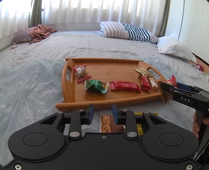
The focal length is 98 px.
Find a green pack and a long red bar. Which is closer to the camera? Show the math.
Green pack: at (96, 86), depth ~ 24.5 cm
Long red bar: at (124, 86), depth ~ 27.9 cm
Compare the depths: 24.5 < 27.9
Closer to the camera: green pack
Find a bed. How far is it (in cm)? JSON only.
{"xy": [32, 81], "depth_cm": 26.0}
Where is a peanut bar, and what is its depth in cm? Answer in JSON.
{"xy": [110, 123], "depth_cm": 18.2}
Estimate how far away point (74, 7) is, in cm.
115.6
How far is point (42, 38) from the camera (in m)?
0.803
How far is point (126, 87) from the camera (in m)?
0.278
